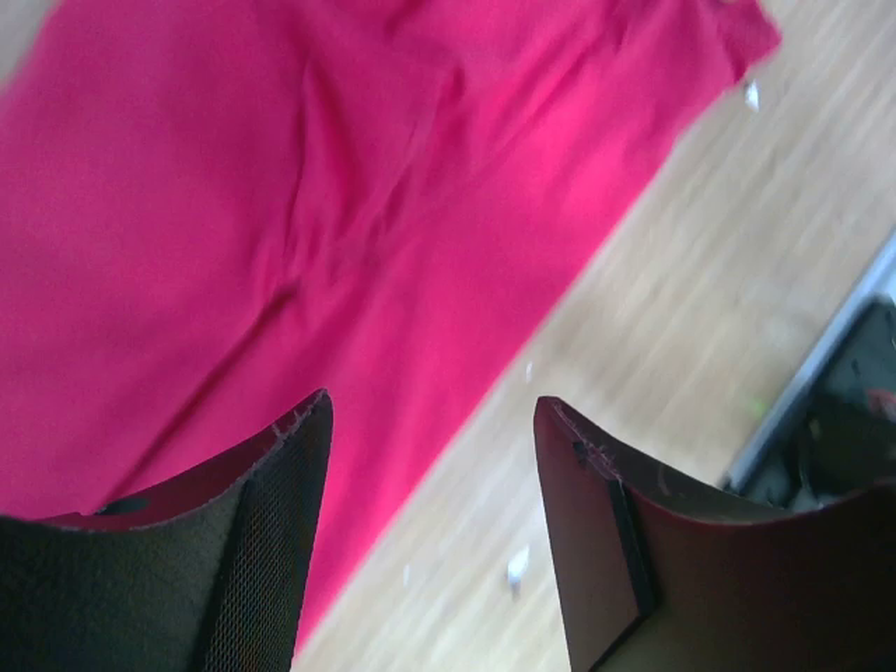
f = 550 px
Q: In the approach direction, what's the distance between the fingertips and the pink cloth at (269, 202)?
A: About 8.5 cm.
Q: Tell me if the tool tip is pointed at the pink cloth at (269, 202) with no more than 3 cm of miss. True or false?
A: False.
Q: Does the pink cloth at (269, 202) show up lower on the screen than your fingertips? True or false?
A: False.
